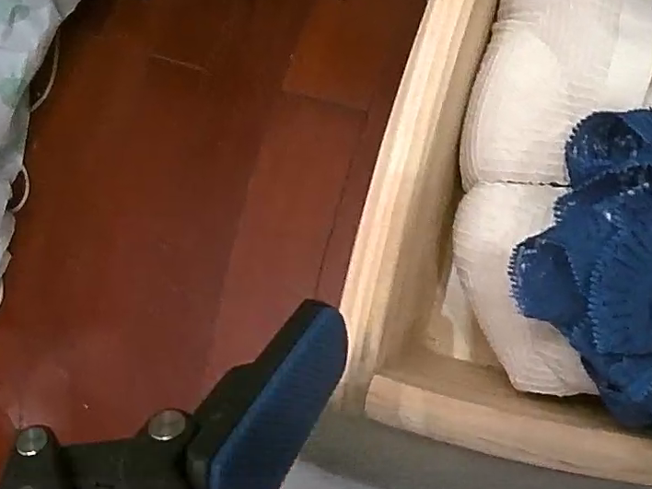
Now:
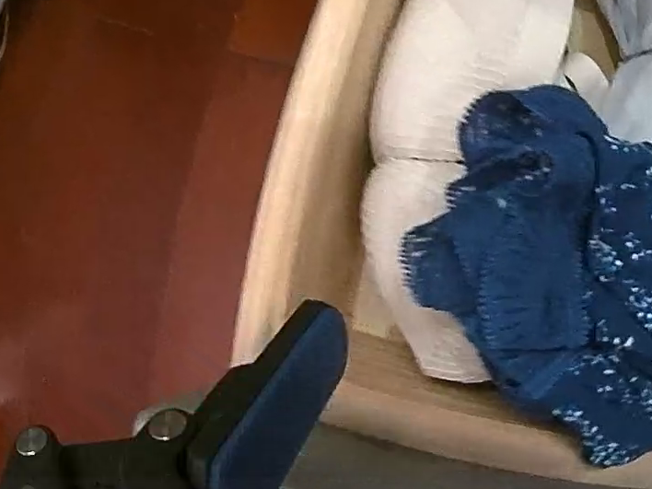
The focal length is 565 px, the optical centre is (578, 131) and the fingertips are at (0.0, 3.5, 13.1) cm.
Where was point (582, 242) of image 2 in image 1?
out of view
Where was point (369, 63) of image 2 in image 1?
[461, 92]
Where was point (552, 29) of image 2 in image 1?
[639, 58]
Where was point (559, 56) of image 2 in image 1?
[646, 84]
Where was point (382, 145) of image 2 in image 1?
[475, 170]
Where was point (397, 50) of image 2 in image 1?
[489, 80]
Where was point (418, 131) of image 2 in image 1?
[512, 155]
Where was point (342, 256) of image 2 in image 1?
[431, 278]
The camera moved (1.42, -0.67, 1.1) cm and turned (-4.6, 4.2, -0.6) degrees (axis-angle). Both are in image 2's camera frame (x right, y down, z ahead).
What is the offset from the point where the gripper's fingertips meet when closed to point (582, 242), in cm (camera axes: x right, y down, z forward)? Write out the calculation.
Same point in image 1: out of view, so can't triangulate
Depth ≈ 13.3 cm
Right of the camera = (x - centre x) * depth / focal length = (582 - 578) * 13.3 / 565 = 0.1 cm
Down from the camera = (y - centre y) * depth / focal length = (242 - 131) * 13.3 / 565 = 2.6 cm
From the fingertips = (right, down, depth) - fingertips = (0.1, 2.6, 13.3) - (0.0, 3.5, 13.1) = (0.1, -0.9, 0.2) cm
Between the fingers? yes
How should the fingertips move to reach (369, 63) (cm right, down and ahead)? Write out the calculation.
Same point in image 1: (461, 92)
Lens distortion: too large to triangulate
Depth ≈ 16.8 cm
Right of the camera ≈ -6.5 cm
Down from the camera ≈ -2.2 cm
From the fingertips = (right, down, depth) - fingertips = (-6.5, -2.2, 16.8) - (0.0, 3.5, 13.1) = (-6.5, -5.7, 3.7) cm
Between the fingers? no
